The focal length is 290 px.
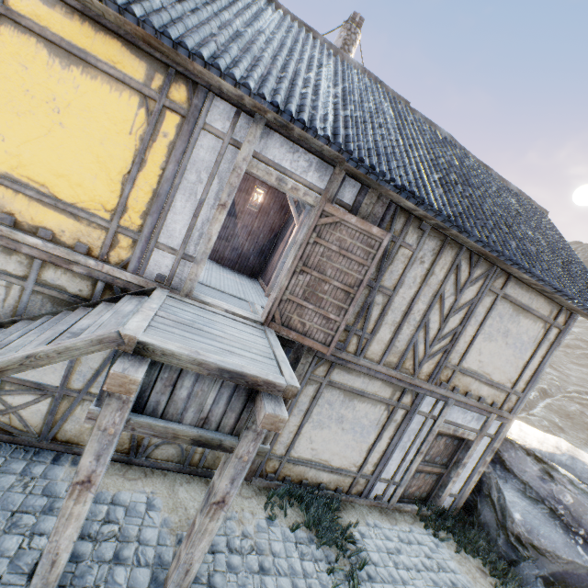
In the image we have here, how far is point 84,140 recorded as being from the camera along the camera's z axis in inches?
147

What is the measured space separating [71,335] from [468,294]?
6371mm

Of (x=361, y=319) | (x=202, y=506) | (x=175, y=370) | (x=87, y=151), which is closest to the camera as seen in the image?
(x=175, y=370)

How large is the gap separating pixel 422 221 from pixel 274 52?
3.65 metres

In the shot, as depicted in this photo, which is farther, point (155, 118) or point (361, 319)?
point (361, 319)

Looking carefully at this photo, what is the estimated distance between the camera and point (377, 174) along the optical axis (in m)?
4.11

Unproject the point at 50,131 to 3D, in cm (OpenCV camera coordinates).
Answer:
(-301, -201, 364)

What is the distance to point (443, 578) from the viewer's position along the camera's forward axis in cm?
561

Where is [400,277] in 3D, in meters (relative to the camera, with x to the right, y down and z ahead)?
(1.93, -0.31, 5.34)

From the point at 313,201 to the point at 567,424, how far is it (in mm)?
38913

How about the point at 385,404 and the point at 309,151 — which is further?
the point at 385,404

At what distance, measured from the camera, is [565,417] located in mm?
29984

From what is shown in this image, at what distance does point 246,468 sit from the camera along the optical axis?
10.8 feet

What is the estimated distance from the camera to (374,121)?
5.16 metres

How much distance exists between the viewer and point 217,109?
158 inches

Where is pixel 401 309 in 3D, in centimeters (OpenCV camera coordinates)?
(203, 29, 553)

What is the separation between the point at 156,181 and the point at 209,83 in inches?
56.3

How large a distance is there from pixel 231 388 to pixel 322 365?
104 inches

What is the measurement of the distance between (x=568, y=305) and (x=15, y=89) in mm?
9705

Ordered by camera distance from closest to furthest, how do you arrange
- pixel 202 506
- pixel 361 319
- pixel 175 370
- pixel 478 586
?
1. pixel 175 370
2. pixel 202 506
3. pixel 361 319
4. pixel 478 586

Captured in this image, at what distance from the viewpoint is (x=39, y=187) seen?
148 inches

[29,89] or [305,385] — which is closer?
[29,89]

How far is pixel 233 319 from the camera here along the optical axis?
4.49 m
